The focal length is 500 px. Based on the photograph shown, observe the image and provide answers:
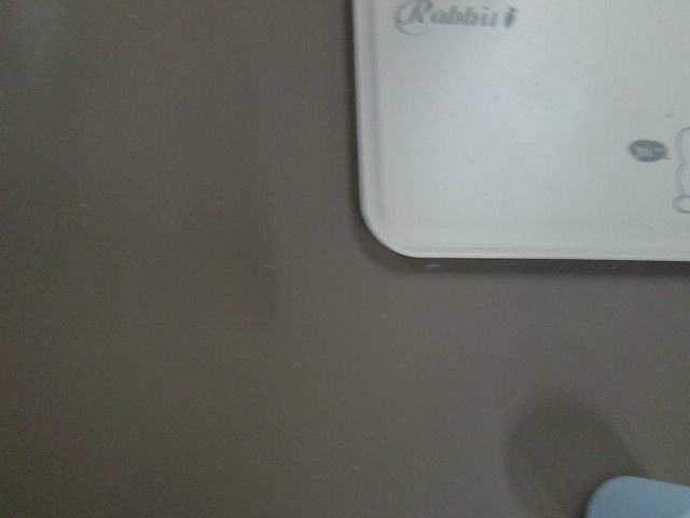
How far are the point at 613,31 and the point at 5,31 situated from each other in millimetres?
420

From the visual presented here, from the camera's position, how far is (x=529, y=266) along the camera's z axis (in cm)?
33.0

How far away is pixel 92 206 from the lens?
315 millimetres

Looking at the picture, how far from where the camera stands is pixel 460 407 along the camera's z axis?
12.30 inches

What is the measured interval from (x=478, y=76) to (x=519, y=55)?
0.04 m

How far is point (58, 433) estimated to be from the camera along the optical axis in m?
0.29

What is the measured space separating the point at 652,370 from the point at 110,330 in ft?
1.13

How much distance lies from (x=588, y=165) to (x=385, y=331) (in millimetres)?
181

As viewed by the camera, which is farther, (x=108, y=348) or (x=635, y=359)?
(x=635, y=359)

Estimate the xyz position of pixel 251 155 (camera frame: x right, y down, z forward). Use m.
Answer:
(-0.061, -0.069, 0.328)

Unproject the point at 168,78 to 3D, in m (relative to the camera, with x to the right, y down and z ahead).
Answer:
(-0.117, -0.122, 0.332)

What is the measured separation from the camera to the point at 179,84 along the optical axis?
0.33 metres

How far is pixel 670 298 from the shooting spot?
1.095 ft

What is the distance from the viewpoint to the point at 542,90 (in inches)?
13.77

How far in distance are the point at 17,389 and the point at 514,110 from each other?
36.2cm

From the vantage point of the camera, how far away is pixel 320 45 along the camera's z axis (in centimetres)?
34.3

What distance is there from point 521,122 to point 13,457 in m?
0.38

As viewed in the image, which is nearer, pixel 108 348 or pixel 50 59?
pixel 108 348

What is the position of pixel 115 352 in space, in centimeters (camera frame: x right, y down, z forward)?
(-13.9, 5.5, 30.3)

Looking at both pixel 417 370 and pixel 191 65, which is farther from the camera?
pixel 191 65

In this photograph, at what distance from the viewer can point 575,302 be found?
1.078ft
